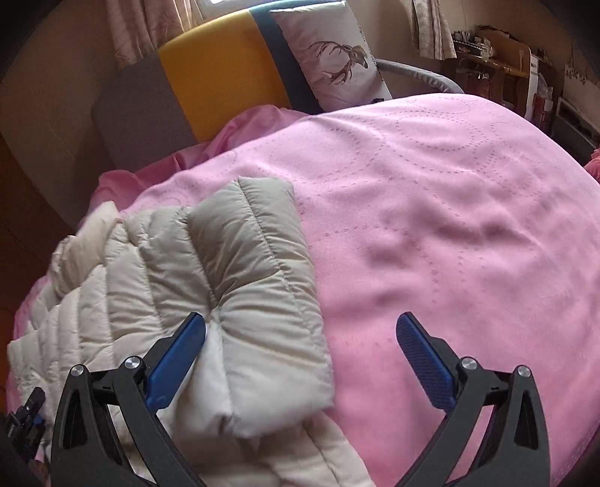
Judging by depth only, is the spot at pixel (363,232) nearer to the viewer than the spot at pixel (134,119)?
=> yep
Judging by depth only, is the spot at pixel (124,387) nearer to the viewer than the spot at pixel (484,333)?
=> yep
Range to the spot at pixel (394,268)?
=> Looks like 15.5 centimetres.
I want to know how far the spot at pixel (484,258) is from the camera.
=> It's 13.7 centimetres away.
